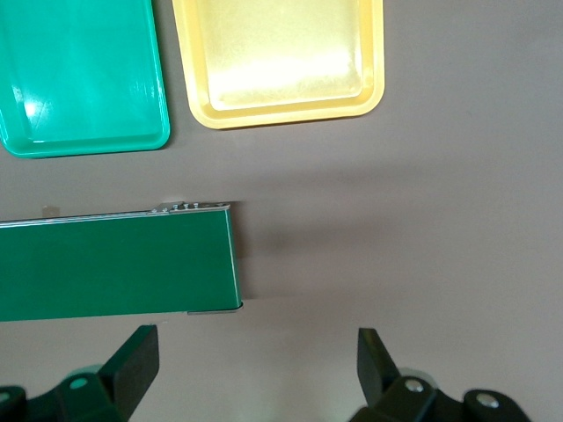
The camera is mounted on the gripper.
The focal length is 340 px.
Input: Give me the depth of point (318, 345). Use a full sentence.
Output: The distance between the lens and point (318, 345) is 58.9 cm.
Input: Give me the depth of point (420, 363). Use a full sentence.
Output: The distance between the lens and point (420, 363) is 59.0 cm.
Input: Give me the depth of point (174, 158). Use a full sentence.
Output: The distance between the lens and point (174, 158) is 51.4 cm.
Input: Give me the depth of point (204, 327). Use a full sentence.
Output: The distance between the lens and point (204, 327) is 58.9 cm.
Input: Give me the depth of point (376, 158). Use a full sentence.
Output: The distance between the lens and point (376, 158) is 50.2 cm.
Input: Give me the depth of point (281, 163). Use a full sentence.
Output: The distance between the lens and point (281, 163) is 50.9 cm.
